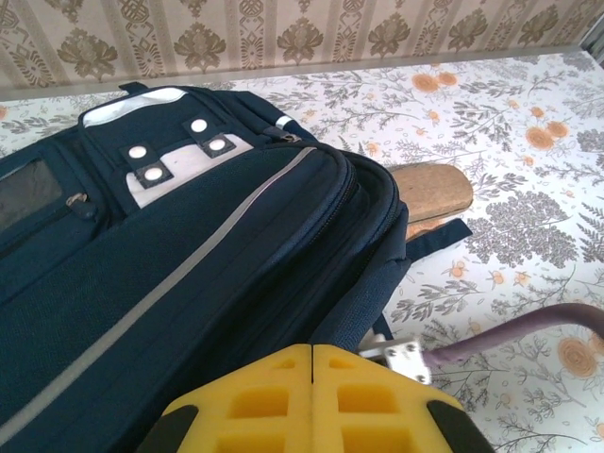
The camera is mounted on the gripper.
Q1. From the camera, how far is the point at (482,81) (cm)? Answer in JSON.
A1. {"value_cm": 57.0}

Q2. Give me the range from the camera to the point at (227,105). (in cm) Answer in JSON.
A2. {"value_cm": 37.4}

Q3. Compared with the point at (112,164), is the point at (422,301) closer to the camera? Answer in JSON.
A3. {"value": false}

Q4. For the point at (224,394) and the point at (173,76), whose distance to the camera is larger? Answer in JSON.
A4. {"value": "point at (173,76)"}

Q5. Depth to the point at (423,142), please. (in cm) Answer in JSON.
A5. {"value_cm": 49.2}

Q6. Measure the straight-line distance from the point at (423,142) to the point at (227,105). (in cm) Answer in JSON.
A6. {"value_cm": 26.5}

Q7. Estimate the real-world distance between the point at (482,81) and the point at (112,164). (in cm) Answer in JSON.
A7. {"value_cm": 54.0}

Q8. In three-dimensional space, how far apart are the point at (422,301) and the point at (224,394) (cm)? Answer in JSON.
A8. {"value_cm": 34.6}

